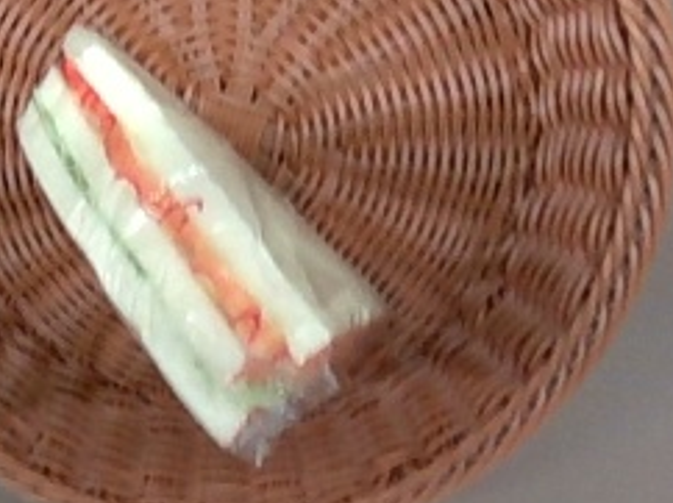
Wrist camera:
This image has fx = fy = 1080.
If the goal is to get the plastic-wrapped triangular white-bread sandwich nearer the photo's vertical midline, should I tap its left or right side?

Left.

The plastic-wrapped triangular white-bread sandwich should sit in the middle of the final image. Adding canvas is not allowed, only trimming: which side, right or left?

Right.

